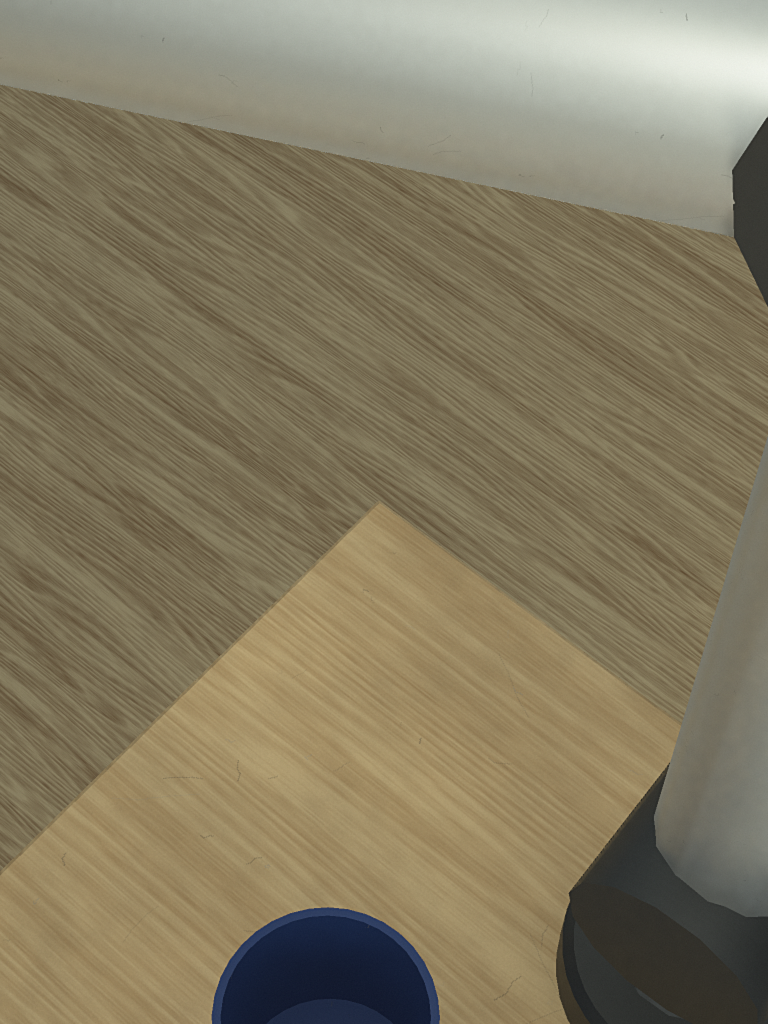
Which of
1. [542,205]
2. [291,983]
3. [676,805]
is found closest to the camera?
[676,805]

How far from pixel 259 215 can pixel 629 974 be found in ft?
4.994

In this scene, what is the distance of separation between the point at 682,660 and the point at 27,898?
3.742ft

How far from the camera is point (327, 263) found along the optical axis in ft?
6.838

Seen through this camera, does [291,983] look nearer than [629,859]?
No

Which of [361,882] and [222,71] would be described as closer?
[222,71]

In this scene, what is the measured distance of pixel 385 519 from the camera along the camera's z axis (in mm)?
878

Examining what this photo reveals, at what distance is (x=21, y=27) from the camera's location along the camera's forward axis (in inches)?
16.12

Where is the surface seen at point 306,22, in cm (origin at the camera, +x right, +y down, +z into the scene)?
(-1.5, -9.4, 38.4)

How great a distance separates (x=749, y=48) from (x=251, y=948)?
412 mm

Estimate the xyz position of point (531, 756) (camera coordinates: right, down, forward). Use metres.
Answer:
(0.061, 0.101, 0.819)

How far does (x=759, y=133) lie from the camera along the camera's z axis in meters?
0.351

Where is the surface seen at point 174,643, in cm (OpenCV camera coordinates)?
(-19.5, 12.2, 184.9)

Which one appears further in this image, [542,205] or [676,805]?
[542,205]

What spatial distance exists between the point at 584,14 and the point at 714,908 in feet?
1.145

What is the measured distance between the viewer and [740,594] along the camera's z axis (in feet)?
1.644

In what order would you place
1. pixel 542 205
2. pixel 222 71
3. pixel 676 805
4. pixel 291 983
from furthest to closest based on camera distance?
pixel 542 205 > pixel 291 983 > pixel 676 805 > pixel 222 71

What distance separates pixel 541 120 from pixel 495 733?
481 mm

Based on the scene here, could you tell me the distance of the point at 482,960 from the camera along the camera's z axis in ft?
2.539

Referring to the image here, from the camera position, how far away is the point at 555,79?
0.369m

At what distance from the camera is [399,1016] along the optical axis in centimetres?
74.2

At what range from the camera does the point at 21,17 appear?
0.408 metres
